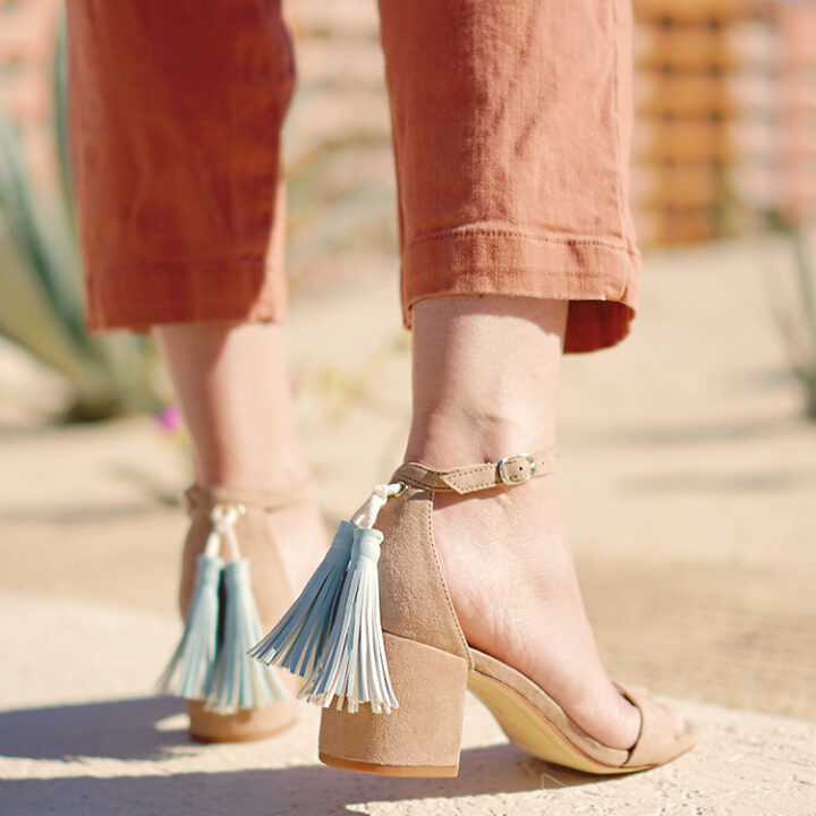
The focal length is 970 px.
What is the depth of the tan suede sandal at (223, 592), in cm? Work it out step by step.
Edge pixels: (234, 492), (227, 741)
Actual size ~ 24.3 cm
Size in the image = sqrt((234 - 227)**2 + (741 - 492)**2) = 249 px
Distance = focal length * actual size / size in the image = 970 * 24.3 / 249 = 94.7 cm
